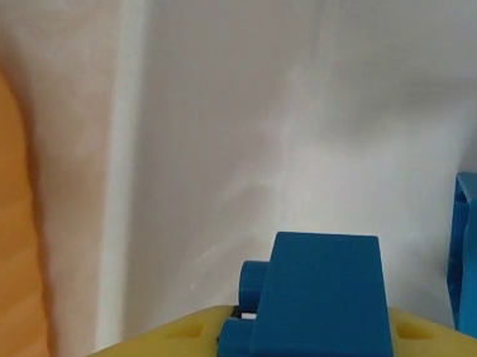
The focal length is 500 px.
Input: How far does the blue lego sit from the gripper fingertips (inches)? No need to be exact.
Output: ~1 in
